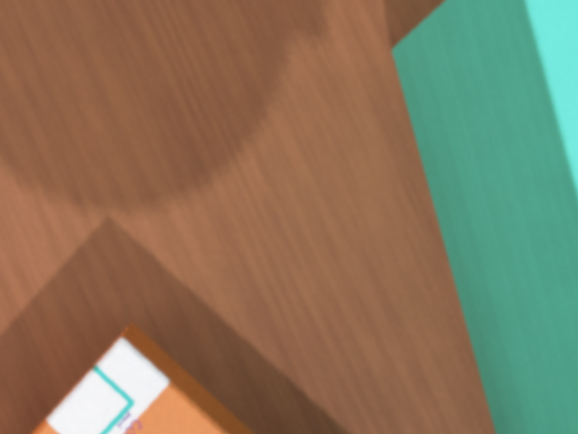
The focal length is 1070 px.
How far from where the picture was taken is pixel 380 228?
9.61 inches

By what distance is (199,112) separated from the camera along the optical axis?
0.790 ft

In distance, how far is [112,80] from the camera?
0.786ft

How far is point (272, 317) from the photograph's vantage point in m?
0.24

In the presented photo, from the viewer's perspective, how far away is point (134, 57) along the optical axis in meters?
0.24
